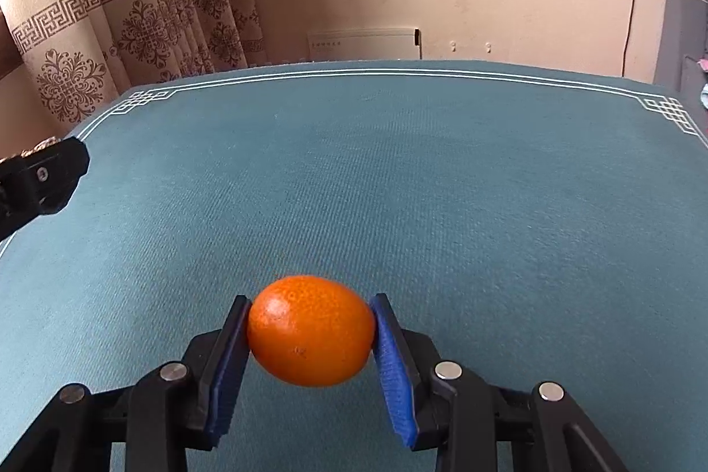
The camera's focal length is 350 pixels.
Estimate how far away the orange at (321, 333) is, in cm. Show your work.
True span: about 3.6 cm
Endpoints: (248, 318), (372, 344)
Span in the image = sqrt((372 - 248)^2 + (344 - 318)^2) = 127 px
Distance = focal length * true span / span in the image = 350 * 3.6 / 127 = 9.9 cm
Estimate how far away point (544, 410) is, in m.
0.054
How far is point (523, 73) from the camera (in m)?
0.304
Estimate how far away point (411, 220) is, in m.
0.200
